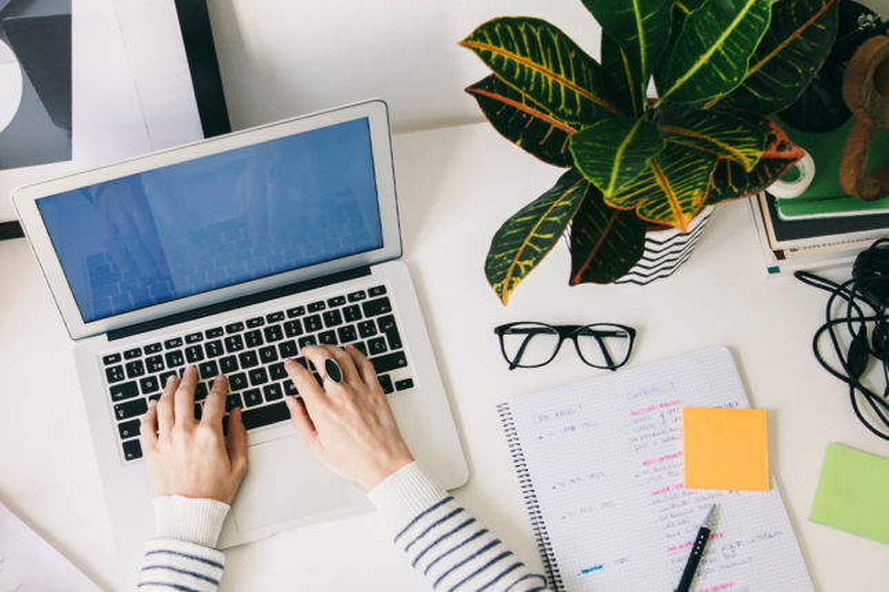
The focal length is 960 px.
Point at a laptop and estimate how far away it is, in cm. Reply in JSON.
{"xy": [241, 303], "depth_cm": 91.1}
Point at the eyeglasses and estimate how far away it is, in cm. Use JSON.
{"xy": [553, 336], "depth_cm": 91.5}
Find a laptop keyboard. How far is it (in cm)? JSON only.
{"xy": [254, 360], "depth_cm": 89.7}
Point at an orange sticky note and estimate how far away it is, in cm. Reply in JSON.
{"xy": [725, 449], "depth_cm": 87.1}
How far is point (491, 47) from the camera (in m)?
0.70
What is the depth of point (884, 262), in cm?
88.8
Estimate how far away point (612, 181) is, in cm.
64.5
